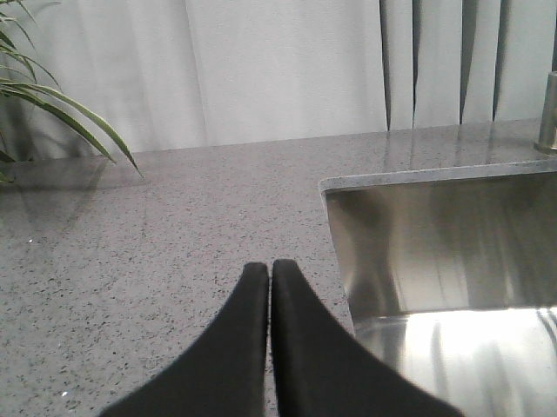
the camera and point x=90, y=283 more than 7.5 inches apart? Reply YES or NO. YES
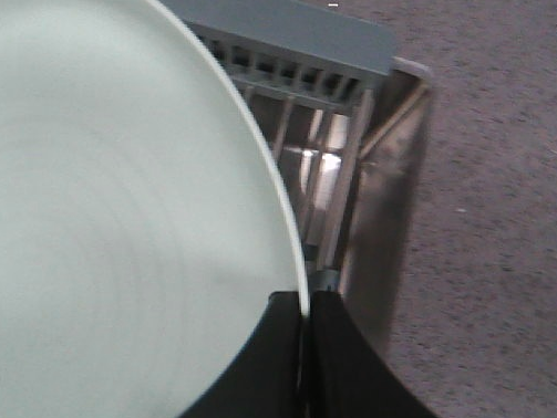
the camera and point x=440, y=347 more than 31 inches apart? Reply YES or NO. NO
